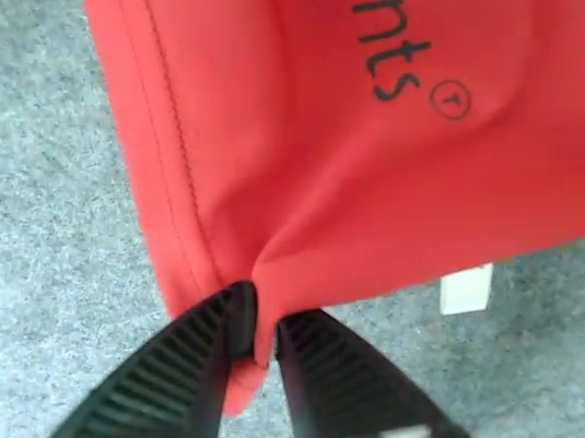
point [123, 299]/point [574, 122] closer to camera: point [574, 122]
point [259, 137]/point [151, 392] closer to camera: point [151, 392]
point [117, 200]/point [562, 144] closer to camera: point [562, 144]
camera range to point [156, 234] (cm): 15.7
